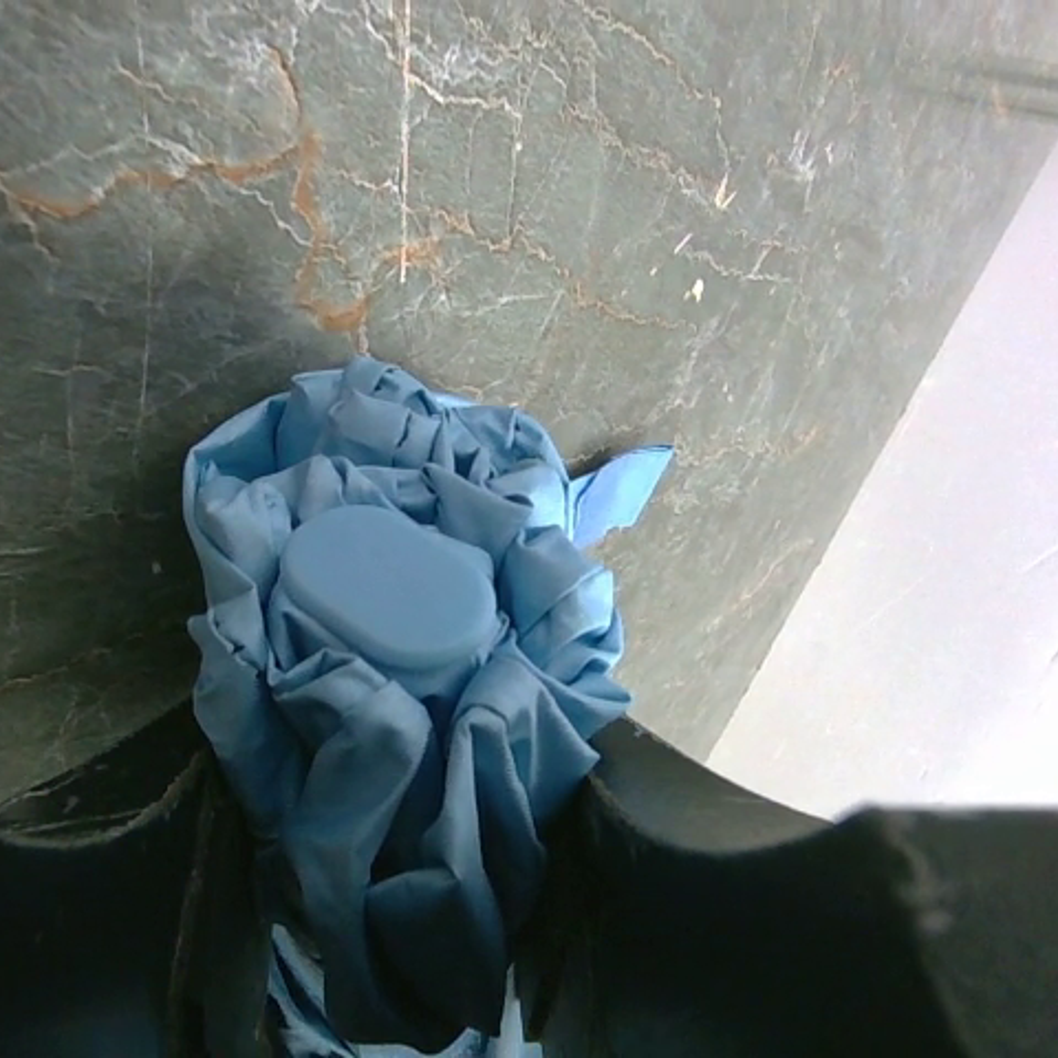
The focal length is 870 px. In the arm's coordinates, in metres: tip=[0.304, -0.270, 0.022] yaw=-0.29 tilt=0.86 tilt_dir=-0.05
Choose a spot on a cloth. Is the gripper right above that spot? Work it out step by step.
Cloth: pixel (400, 805)
Spot straight below the gripper: (324, 600)
Error right in the picture ≈ -0.044 m (measured parallel to the ground, though from here the point appears right of the landing spot)
Error up in the picture ≈ 0.041 m (measured parallel to the ground, though from here the point appears below the landing spot)
Picture right, in the arm's axes = (cos(yaw), sin(yaw)) = (cos(-0.29), sin(-0.29)) = (0.958, -0.286)
Picture up, in the arm's axes = (-sin(yaw), cos(yaw)) = (0.286, 0.958)
Move = error right × picture right + error up × picture up = -0.044 × (0.958, -0.286) + 0.041 × (0.286, 0.958) = (-0.030, 0.052) m
New position = tip + move = (0.304, -0.270) + (-0.030, 0.052) = (0.274, -0.218) m
Length of the move = √((-0.030)² + 0.052²) = 0.060 m
Lined up (within 0.02 m)? 0.060 ≥ 0.02, so no
